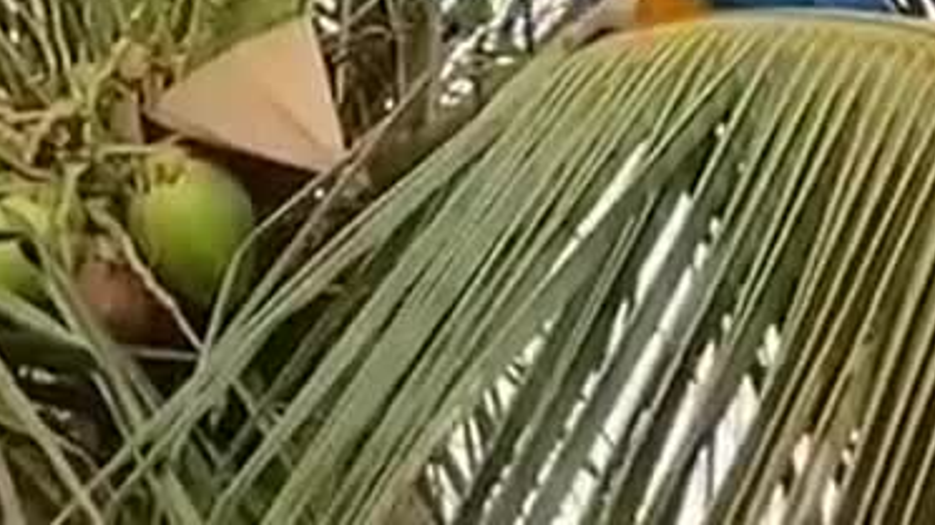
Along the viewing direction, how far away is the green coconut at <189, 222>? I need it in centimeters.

433.7 centimeters

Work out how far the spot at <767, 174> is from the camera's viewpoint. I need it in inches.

153.1 inches

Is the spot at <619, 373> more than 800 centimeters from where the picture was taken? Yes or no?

No

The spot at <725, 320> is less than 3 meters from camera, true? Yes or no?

No

